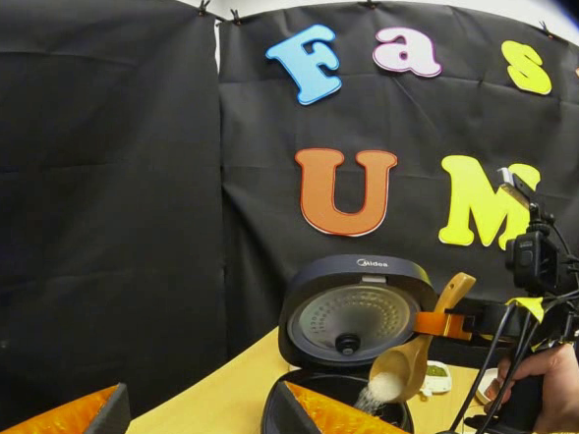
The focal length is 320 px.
how far apart point (266, 418) and point (353, 387)
(in inches) Answer in JSON.
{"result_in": 6.7}
From this vantage point, how far off is point (353, 387)? (in inches) Answer in JSON.
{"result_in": 17.6}
How far is point (137, 404) from point (30, 151)? (in inches) Answer in JSON.
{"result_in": 38.7}
